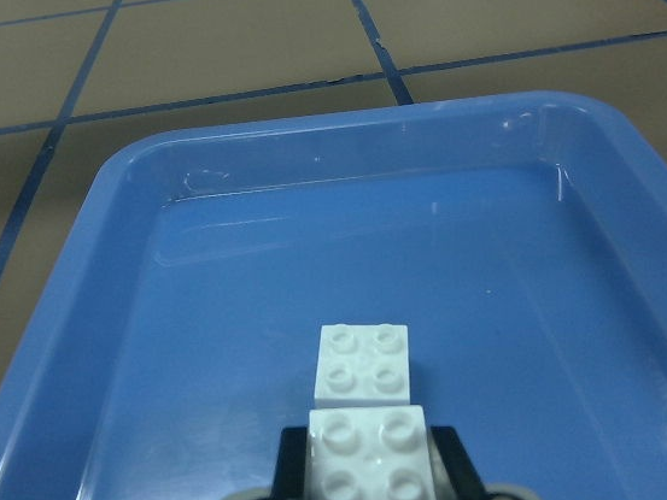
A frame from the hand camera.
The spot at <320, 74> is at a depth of 415 millimetres.
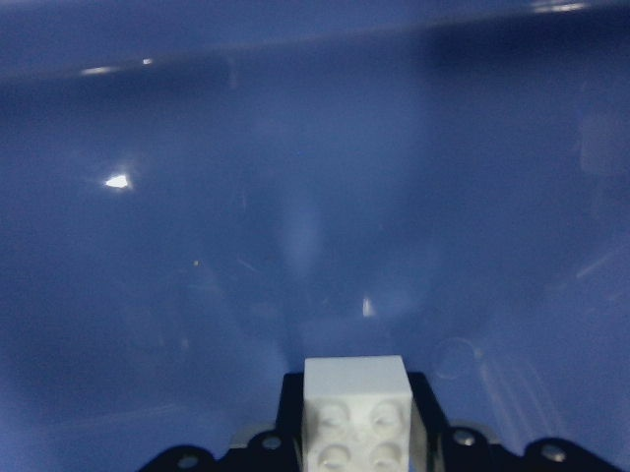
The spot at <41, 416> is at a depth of 154 millimetres.
